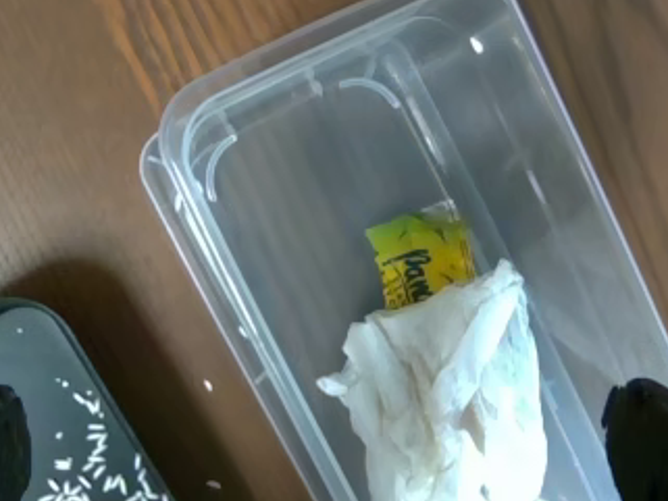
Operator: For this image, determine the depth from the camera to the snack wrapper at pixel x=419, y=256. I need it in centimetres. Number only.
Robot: 31.4
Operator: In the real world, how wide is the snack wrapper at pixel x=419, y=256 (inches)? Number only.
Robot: 1.7
